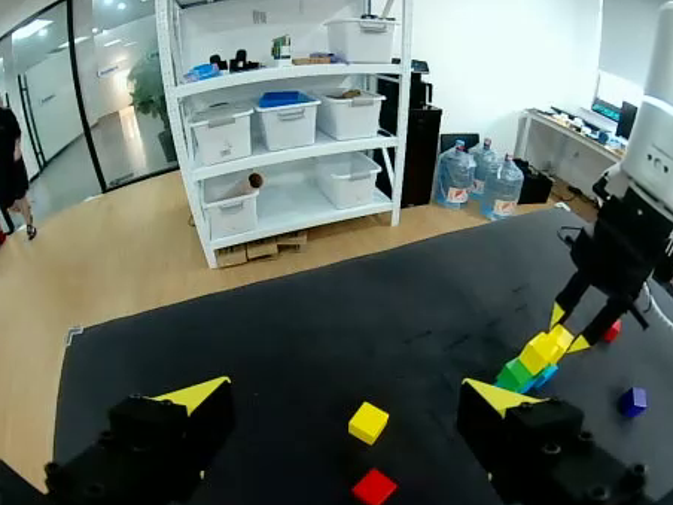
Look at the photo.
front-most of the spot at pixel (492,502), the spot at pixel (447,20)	The spot at pixel (492,502).
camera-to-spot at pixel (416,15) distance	1.57 m.
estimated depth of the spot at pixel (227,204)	1.50 m.
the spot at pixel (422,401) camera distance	0.32 m.
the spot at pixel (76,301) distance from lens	1.44 m.
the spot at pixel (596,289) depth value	0.45 m.
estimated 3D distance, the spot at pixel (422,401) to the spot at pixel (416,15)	2.17 m.
